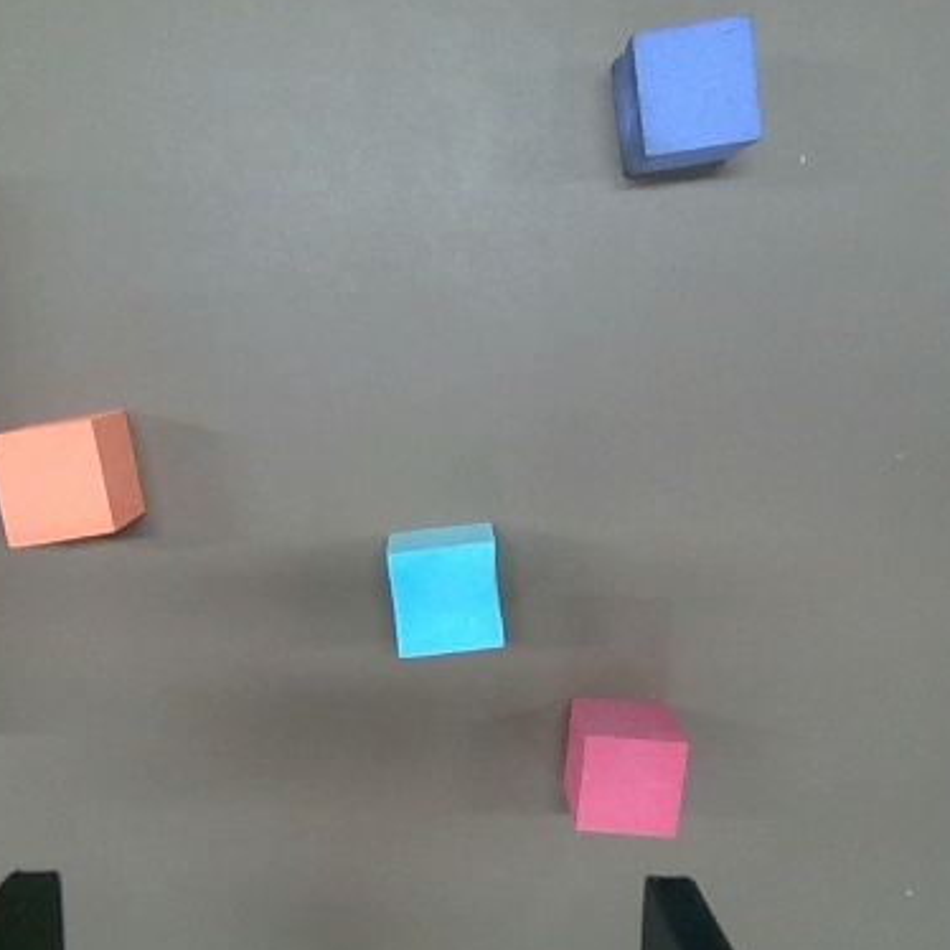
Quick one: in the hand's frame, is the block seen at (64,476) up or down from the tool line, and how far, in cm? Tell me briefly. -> It's 5.7 centimeters up.
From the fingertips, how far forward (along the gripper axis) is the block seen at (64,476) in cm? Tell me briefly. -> I'd say 36.7 centimeters.
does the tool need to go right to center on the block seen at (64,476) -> no
